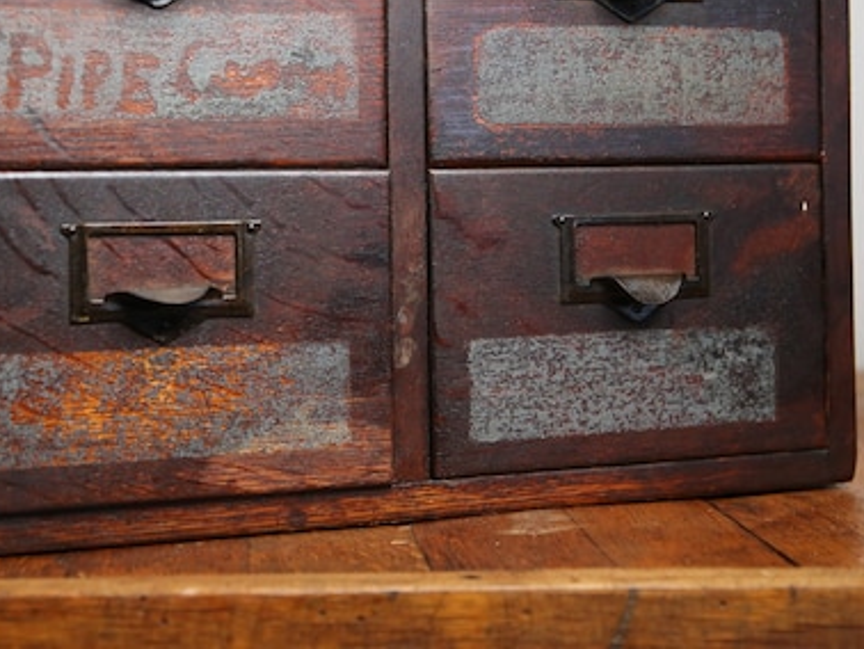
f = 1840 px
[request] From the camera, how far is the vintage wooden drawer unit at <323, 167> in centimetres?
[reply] 61.8 centimeters
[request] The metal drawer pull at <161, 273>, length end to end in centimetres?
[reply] 6.0 centimeters
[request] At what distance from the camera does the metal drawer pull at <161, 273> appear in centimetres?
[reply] 60.2 centimeters
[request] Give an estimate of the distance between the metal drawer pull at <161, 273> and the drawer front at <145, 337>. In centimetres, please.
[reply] 2.1 centimeters
